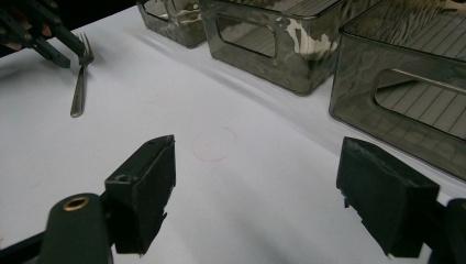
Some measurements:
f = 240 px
Jaw opening for the faint pencilled circle at 215,141? Answer: About 0.037 m.
Estimate how far the faint pencilled circle at 215,141 lies from the fork at 86,58 in the physical scene. Answer: About 0.271 m.
camera to the utensil handle distance pls Answer: About 0.297 m.
